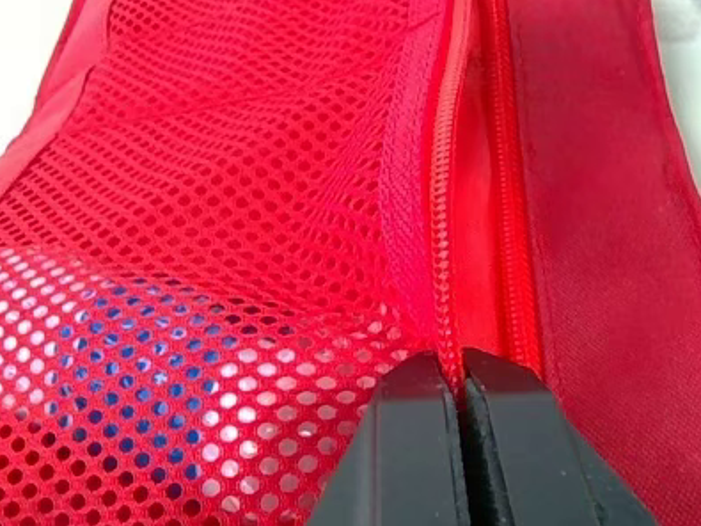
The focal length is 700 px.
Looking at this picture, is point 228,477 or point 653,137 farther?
point 653,137

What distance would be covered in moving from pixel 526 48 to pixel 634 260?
0.055m

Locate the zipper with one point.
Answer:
(456,148)

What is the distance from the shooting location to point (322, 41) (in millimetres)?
169

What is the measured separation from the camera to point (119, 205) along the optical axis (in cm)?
15.0

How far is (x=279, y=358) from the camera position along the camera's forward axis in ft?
0.366

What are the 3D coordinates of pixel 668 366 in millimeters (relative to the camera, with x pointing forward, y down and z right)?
(115, 18, 54)

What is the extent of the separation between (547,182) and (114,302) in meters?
0.086

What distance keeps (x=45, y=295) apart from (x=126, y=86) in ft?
0.236

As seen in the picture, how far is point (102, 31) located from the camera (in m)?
0.202

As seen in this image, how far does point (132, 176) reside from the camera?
0.156m

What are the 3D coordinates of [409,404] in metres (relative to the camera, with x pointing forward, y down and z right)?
(0.076, 0.016, 0.006)

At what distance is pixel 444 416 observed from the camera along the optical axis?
0.073 m

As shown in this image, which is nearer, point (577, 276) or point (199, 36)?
point (577, 276)

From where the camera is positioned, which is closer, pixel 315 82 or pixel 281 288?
pixel 281 288

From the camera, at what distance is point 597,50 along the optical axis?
0.154 metres

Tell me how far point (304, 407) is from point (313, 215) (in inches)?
1.61

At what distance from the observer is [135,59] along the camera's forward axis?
7.48 inches
